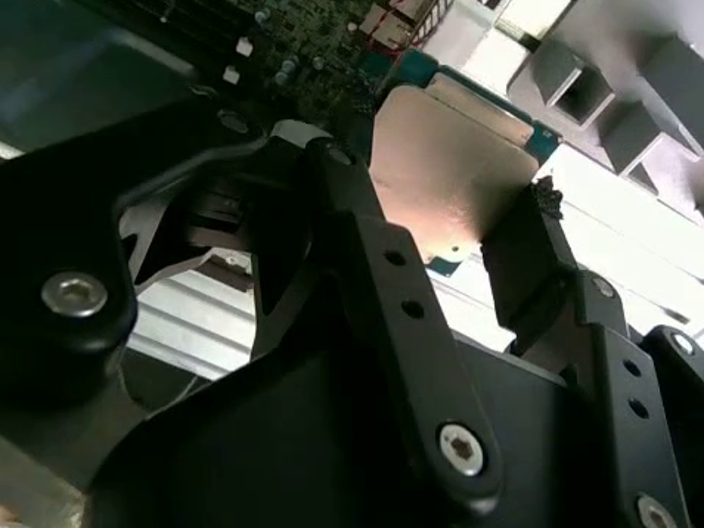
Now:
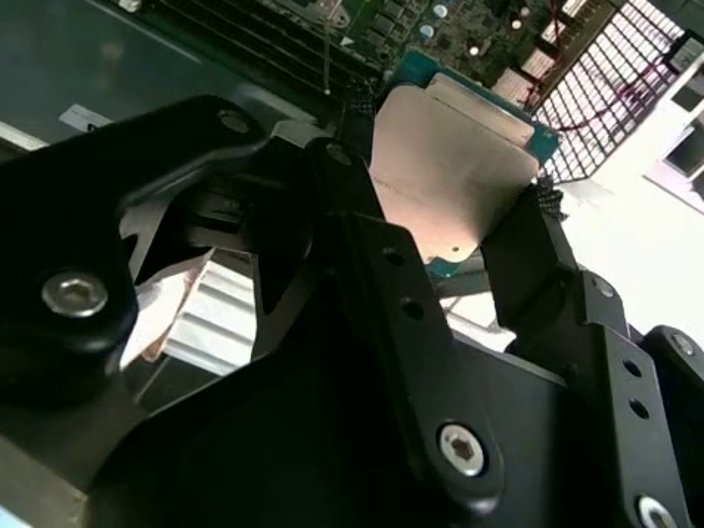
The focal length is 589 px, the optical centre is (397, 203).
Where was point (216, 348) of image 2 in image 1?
hidden
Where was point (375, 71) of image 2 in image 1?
[247, 14]
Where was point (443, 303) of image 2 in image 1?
hidden
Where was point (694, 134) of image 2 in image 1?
[583, 78]
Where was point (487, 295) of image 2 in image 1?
hidden
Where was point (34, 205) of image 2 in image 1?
on the gripper
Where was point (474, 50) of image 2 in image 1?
out of view
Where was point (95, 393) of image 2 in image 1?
on the gripper
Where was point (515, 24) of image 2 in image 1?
out of view
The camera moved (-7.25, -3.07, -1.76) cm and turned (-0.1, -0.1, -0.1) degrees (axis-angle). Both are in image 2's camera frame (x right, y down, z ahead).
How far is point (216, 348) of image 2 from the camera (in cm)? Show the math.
Match in image 1: hidden, so can't triangulate
Estimated depth ≈ 53.7 cm
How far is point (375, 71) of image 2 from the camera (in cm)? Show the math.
Match in image 1: (247, 14)
Lens distortion: small
Corrected for the turn = (247, 14) rotated by (0.1, 0.1, 0.1) degrees = (248, 13)
Shift in x = 248 - 375 = -127 px
Pixels from centre = 248 - 397 = -149 px
Depth = (focal length * move right - pixels from centre * move ahead) / shift = (589 * (-7.25) - (-149) * (-1.76)) / (-127) = (-4270.25 - 262.24) / (-127) = -4532.49 / (-127) = 35.7 cm
